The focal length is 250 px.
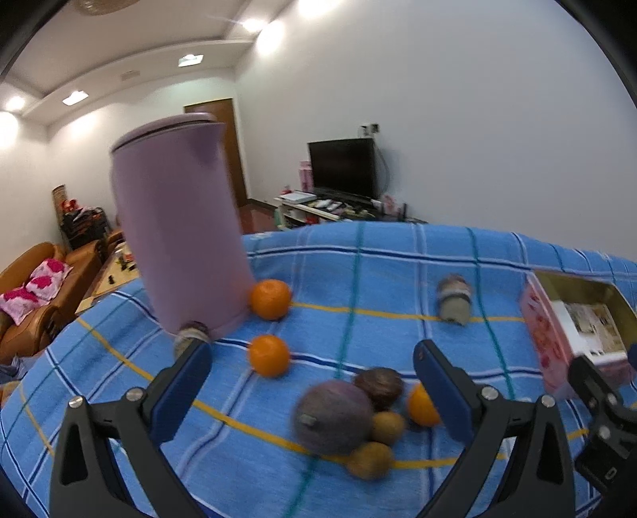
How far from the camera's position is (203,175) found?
0.633 ft

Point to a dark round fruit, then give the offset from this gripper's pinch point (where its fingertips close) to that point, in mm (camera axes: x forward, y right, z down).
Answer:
(379,387), offset (21, 48, 45)

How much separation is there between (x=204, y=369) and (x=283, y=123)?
301.7cm

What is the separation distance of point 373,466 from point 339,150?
194.2 cm

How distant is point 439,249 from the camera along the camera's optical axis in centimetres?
27.5

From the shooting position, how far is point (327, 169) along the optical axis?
1.932 metres

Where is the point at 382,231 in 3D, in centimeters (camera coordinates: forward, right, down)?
(30.8, 9.5, -5.4)

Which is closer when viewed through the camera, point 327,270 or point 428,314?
point 428,314

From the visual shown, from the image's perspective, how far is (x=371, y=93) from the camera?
136.6cm

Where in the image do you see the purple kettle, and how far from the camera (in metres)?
[179, 227], 0.193 metres

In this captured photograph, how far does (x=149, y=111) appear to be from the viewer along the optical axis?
270.7cm

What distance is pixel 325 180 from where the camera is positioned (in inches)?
79.08

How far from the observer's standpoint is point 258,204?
4.046m

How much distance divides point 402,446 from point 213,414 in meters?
0.144

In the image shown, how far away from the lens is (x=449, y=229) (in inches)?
11.33

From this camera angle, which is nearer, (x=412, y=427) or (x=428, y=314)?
(x=412, y=427)

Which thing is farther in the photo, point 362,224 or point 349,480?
point 362,224

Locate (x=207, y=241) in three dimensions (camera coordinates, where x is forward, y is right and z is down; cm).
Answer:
(21.4, -9.8, -2.9)

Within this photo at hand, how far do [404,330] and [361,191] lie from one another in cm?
163.8
